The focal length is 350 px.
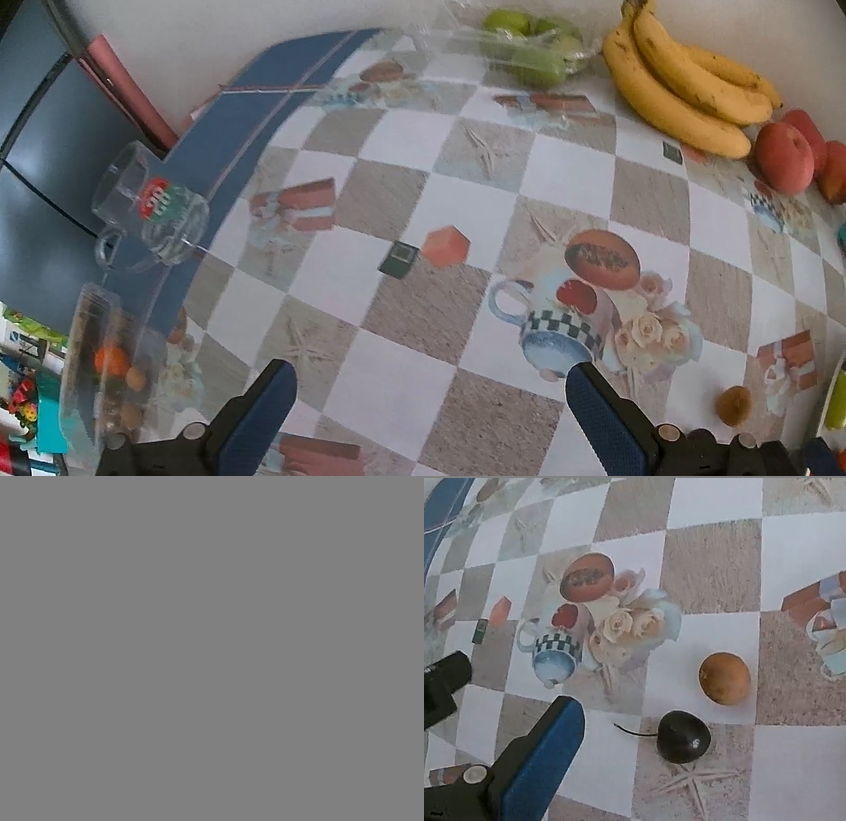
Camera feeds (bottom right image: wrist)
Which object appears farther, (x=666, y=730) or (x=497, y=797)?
(x=666, y=730)

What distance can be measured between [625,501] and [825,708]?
21.0 cm

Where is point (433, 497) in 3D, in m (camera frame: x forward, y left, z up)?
(0.599, 0.442, 0.283)

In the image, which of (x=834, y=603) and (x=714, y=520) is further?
(x=714, y=520)

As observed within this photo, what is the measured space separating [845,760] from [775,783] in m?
0.04

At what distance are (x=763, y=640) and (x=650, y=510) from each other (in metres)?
0.13

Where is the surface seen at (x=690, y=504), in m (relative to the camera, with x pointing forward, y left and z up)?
(0.225, -0.035, 0.099)

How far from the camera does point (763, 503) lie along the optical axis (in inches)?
7.69

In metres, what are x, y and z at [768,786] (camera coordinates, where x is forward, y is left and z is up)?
(0.155, -0.061, -0.069)

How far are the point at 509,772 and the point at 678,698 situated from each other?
0.413 feet

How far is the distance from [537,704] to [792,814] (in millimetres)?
183

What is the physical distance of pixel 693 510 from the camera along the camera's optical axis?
0.729 feet

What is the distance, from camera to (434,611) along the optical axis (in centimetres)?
39.6

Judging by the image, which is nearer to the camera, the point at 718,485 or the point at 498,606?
the point at 718,485

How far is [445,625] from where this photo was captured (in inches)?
14.44

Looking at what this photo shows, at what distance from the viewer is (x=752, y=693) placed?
0.566ft

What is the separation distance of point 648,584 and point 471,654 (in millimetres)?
200

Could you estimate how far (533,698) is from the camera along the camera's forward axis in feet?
0.84

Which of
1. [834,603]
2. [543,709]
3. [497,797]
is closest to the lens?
[497,797]

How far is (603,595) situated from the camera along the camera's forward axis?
245 millimetres

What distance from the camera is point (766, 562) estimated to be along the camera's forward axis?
0.18 m

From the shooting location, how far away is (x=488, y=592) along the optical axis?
331 millimetres

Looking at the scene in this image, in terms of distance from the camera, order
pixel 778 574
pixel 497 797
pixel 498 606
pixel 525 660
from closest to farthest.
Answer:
pixel 497 797 → pixel 778 574 → pixel 525 660 → pixel 498 606
